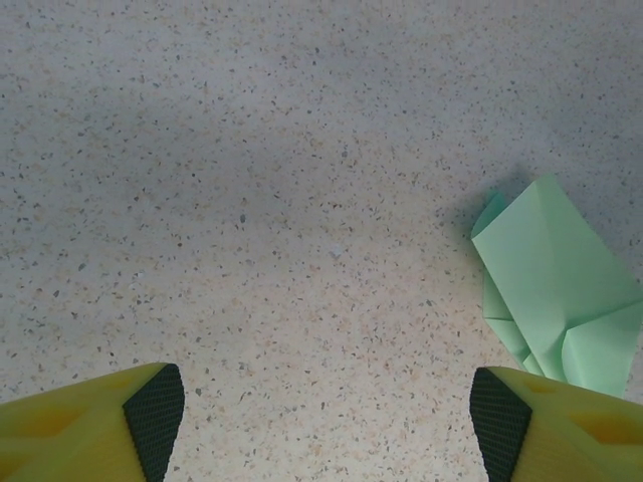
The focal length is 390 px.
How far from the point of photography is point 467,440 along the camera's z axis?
25.1 cm

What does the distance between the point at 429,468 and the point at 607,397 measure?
8.03 inches

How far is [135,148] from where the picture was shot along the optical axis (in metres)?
0.243

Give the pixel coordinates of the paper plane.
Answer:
[553,282]

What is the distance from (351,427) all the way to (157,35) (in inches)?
11.21

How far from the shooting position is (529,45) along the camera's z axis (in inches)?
13.55

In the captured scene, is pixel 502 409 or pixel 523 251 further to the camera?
pixel 523 251

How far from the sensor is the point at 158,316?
224mm

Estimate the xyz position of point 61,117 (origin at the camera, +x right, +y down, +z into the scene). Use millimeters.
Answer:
(-158, -75, 236)

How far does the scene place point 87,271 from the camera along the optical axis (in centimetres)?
22.1

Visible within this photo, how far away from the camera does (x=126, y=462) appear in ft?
0.228

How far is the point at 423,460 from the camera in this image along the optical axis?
0.241 m

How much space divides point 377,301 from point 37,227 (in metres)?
0.207

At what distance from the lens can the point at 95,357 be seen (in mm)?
212

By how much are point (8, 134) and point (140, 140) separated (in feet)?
0.235

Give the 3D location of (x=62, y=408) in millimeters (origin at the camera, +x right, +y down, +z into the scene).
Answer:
(-46, 30, 69)

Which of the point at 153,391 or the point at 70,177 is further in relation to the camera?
the point at 70,177

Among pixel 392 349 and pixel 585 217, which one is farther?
pixel 585 217
